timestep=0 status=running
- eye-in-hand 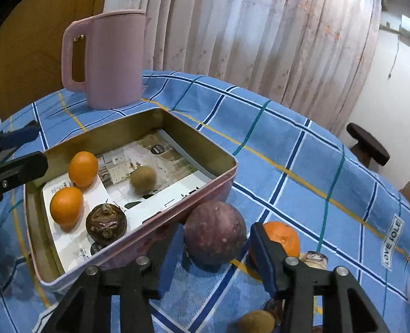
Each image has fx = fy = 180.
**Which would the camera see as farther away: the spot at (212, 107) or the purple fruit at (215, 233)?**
The spot at (212, 107)

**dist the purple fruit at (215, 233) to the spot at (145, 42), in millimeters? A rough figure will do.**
Around 939 millimeters

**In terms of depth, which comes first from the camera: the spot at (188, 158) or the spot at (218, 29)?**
The spot at (188, 158)

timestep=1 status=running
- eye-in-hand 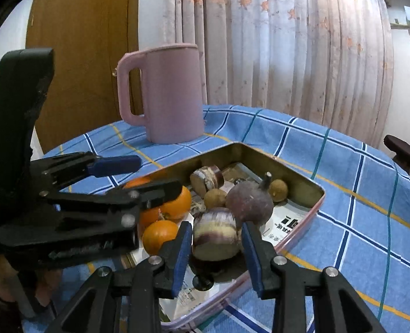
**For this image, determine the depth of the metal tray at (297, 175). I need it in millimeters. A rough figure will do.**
Around 187 millimeters

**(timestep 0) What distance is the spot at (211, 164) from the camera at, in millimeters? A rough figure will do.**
Around 202 millimeters

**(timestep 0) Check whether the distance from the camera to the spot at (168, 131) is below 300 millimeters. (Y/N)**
Y

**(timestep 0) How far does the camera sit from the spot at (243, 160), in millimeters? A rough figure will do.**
Around 246 millimeters

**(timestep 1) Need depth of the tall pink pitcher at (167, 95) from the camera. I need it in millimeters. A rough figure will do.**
Around 332 millimeters

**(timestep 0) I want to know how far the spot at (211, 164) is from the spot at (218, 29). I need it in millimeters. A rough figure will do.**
Around 958 millimeters

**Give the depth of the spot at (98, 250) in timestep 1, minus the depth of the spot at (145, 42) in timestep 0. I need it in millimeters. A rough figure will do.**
-628 millimeters

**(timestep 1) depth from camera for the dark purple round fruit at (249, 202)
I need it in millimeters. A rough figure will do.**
Around 155 millimeters

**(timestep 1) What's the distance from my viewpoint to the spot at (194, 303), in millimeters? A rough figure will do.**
Around 111 millimeters

